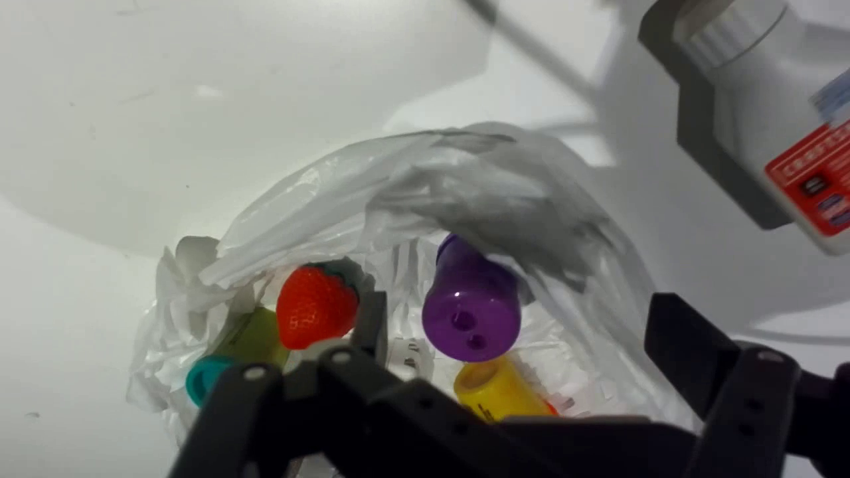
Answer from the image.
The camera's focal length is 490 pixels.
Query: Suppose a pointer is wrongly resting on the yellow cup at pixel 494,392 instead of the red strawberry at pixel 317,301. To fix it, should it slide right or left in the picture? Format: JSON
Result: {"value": "left"}
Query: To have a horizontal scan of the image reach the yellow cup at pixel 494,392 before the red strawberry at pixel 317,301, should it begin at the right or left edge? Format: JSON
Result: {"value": "right"}
